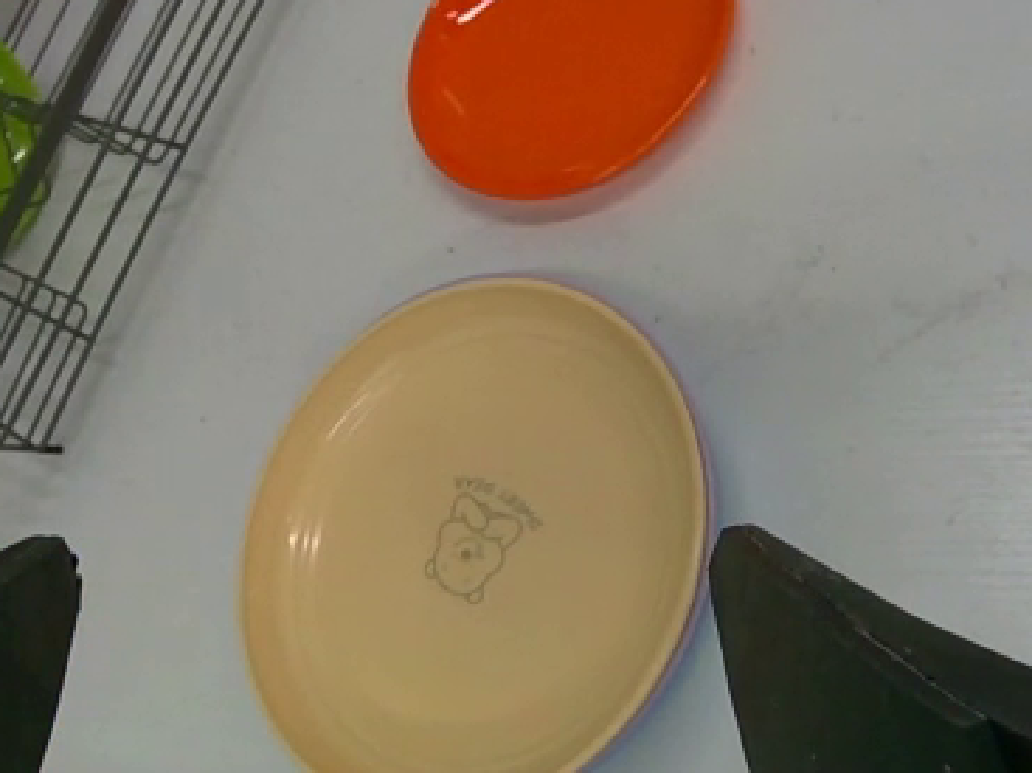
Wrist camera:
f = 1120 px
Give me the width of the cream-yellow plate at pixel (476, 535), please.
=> It measures about 7.7 inches.
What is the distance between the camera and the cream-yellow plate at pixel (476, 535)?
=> Roughly 16.4 inches from the viewpoint.
